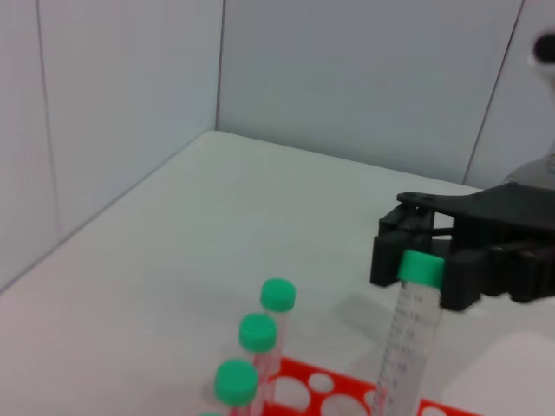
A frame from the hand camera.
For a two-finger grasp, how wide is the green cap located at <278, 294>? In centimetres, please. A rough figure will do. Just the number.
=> 2
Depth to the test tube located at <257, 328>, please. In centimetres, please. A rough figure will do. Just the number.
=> 28
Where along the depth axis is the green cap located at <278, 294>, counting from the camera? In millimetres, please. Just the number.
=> 305
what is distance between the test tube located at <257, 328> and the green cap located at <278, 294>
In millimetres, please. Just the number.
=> 34
